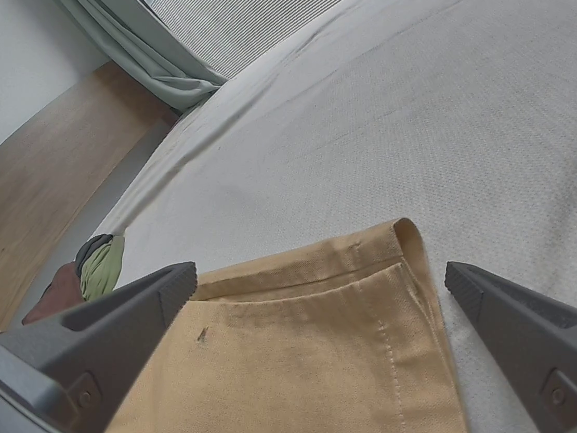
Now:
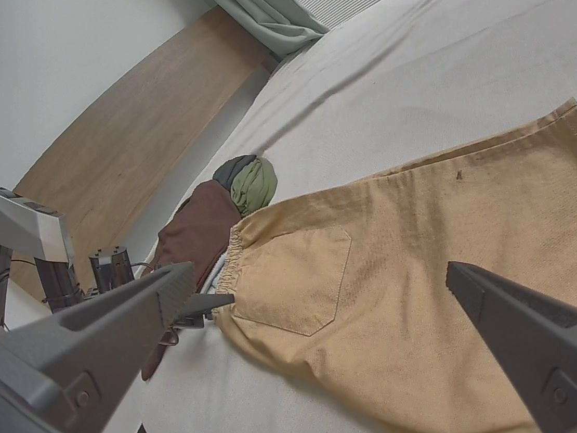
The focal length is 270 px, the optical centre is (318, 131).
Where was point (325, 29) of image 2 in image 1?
[222, 80]
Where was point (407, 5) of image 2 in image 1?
[289, 50]
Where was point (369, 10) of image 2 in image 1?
[262, 58]
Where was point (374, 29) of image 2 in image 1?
[253, 79]
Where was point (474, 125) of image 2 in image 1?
[272, 222]
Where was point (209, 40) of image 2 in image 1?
[101, 96]
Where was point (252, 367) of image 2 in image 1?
out of view
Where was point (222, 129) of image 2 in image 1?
[114, 195]
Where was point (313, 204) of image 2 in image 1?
hidden
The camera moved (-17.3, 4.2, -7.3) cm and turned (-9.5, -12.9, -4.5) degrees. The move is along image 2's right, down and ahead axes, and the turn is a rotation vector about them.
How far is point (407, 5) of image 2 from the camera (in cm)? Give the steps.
Same point in image 1: (289, 50)
Lens distortion: too large to triangulate
Estimated depth ≈ 77.6 cm
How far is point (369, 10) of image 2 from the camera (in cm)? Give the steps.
Same point in image 1: (262, 58)
Lens distortion: too large to triangulate
Estimated depth ≈ 105.5 cm
